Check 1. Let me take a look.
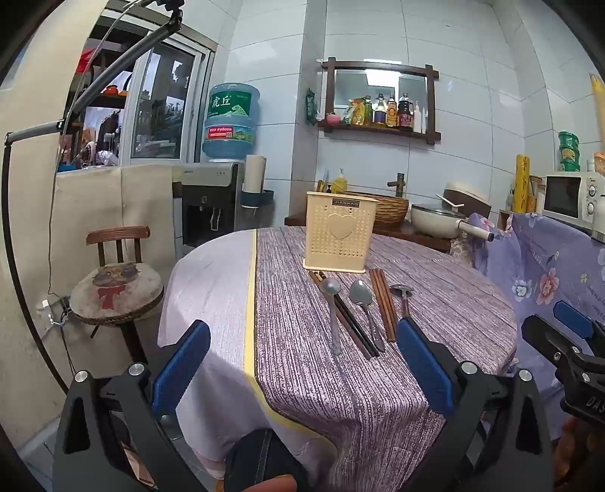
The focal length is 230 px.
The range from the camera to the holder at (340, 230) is forty-five centimetres.
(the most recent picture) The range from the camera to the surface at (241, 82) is one hundred three centimetres.
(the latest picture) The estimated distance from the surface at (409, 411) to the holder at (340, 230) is thirty-four centimetres.
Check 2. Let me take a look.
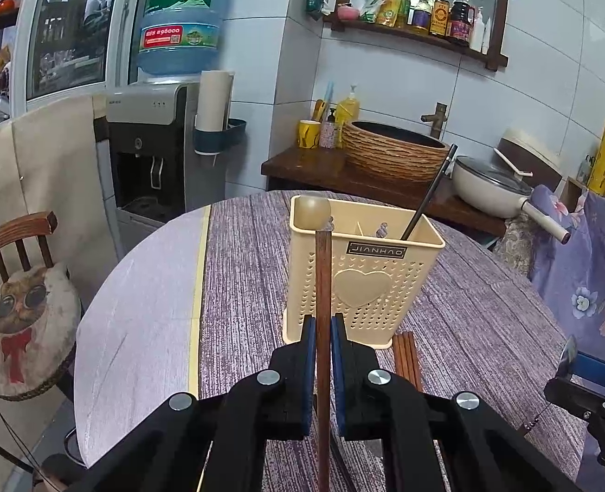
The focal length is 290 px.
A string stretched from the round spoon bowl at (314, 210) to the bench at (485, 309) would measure thirty-four centimetres.
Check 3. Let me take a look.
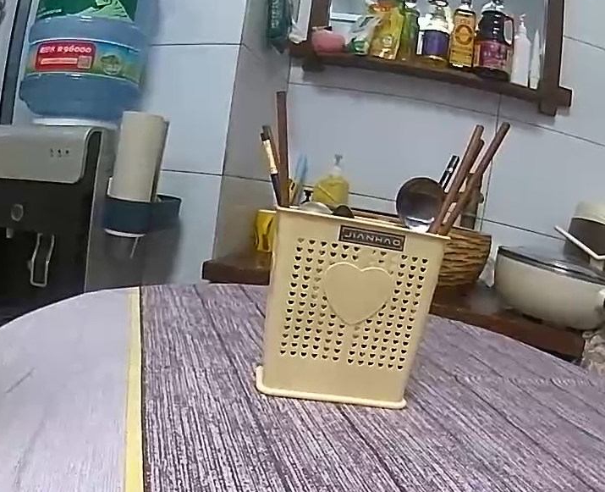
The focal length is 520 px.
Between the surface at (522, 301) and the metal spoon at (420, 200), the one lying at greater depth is the surface at (522, 301).
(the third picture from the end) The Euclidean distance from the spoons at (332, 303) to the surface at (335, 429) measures nineteen centimetres.
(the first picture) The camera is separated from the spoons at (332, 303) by thirty-four centimetres.
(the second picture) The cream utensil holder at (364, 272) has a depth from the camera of twenty-five centimetres.
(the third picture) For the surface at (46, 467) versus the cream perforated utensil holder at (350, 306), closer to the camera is the surface at (46, 467).
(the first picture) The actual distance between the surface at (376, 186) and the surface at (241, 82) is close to one hundred four centimetres.
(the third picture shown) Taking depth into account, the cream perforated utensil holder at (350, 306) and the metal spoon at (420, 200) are twelve centimetres apart.
